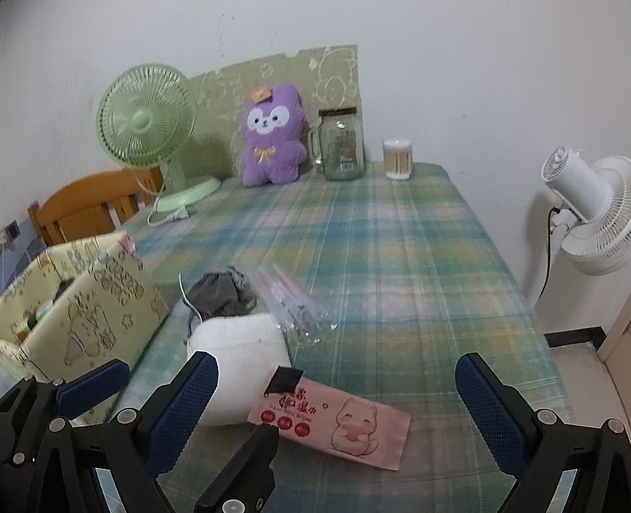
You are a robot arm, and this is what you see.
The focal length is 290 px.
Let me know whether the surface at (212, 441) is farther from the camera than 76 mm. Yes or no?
Yes

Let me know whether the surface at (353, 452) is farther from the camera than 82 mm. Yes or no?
Yes

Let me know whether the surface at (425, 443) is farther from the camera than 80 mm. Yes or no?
Yes

